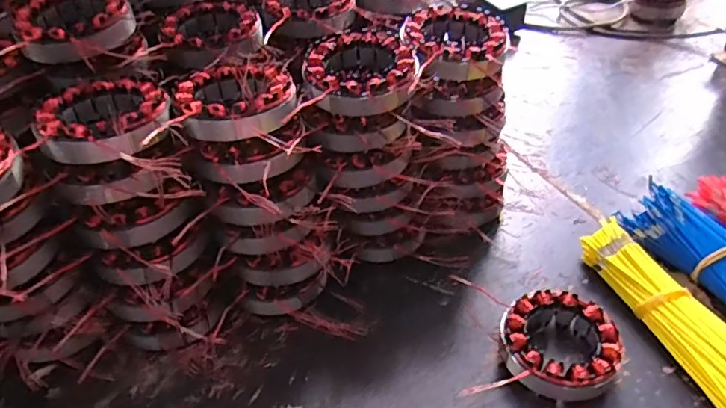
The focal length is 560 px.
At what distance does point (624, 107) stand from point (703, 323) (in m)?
0.38

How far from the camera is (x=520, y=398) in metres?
0.41

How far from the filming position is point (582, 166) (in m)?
0.62

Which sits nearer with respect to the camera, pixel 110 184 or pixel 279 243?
pixel 110 184

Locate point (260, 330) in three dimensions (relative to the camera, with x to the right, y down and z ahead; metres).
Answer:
(-0.085, 0.104, 0.458)

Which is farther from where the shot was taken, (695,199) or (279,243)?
(695,199)

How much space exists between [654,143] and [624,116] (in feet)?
0.20

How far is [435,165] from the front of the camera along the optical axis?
0.52 meters

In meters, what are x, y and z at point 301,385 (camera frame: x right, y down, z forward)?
(-0.046, 0.137, 0.418)

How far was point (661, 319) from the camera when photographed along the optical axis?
43.9cm

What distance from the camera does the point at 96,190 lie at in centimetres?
36.6

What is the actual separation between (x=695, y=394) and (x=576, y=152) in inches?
11.97

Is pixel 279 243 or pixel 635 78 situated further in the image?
pixel 635 78

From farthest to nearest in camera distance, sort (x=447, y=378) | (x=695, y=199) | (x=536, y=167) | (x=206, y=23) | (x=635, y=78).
1. (x=635, y=78)
2. (x=536, y=167)
3. (x=695, y=199)
4. (x=206, y=23)
5. (x=447, y=378)

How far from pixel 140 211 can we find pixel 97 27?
0.15 m

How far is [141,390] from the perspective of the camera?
0.42 meters

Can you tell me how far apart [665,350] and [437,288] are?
0.607 ft

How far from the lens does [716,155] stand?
2.130ft

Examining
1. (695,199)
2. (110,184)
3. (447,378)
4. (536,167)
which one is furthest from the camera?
(536,167)

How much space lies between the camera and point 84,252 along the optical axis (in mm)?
397

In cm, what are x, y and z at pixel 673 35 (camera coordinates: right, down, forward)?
(51.2, -27.8, 91.6)

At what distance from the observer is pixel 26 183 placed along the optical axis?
36.1 centimetres

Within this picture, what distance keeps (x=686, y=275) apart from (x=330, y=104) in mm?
348
